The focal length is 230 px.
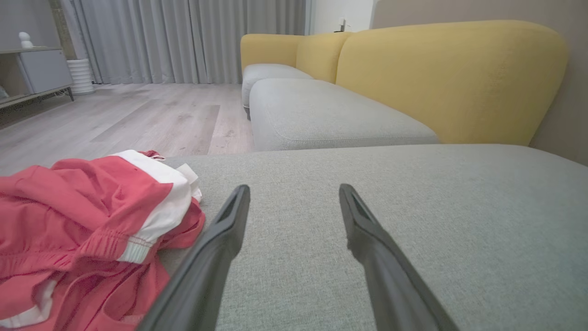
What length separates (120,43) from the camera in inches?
113.46

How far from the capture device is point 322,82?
141.5cm

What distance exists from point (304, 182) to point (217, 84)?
3442mm

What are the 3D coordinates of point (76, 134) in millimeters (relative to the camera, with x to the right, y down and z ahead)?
(-1435, -264, 1422)

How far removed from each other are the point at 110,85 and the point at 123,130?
217.6 cm

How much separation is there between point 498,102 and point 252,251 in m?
0.81

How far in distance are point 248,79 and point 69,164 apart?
167.7 centimetres

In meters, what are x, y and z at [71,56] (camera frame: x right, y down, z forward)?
(-2.431, -1.299, 2.311)

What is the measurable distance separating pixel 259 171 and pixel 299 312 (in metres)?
0.22

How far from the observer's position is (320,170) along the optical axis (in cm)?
36.0

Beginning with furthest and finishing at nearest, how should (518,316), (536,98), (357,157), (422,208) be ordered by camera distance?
(536,98), (357,157), (422,208), (518,316)

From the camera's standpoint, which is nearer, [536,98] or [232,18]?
[536,98]

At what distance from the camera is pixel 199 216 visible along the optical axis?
0.24m

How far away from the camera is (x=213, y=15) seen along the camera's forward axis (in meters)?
2.98

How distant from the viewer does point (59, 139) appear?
1.34 metres

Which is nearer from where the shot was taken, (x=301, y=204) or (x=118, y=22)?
(x=301, y=204)

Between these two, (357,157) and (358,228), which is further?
(357,157)

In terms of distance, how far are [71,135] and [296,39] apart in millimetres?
2308

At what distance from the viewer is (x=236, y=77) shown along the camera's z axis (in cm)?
340.8

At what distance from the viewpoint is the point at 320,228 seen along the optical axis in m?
0.24

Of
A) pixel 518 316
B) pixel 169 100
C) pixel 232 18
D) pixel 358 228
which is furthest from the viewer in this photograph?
pixel 232 18

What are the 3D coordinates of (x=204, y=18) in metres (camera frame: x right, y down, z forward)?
(-1.209, -2.120, 2.970)

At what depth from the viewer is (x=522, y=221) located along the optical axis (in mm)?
266
